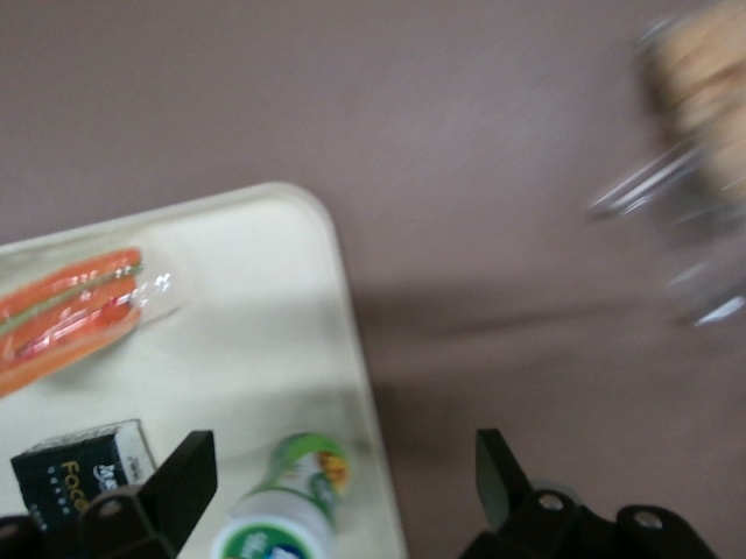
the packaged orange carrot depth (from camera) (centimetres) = 22.6
